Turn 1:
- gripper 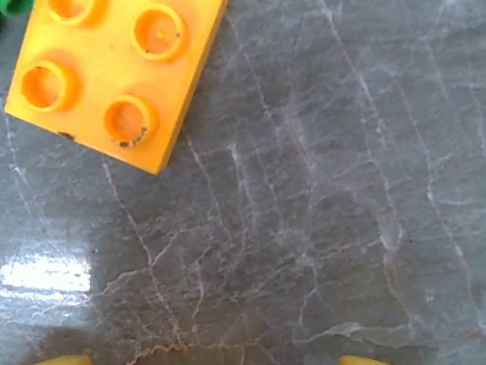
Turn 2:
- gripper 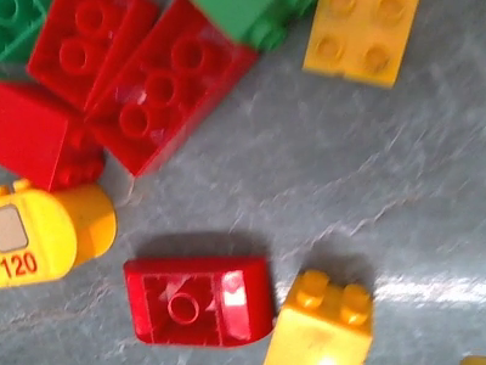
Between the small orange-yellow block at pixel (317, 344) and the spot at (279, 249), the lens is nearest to the small orange-yellow block at pixel (317, 344).
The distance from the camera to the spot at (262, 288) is 18.8 cm.
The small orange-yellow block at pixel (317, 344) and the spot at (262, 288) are 3.4 cm apart.
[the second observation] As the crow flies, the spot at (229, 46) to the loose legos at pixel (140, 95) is 3.9 cm.
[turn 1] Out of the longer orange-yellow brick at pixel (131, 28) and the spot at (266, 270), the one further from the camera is the spot at (266, 270).
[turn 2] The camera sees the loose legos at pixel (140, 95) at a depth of 18.1 cm.
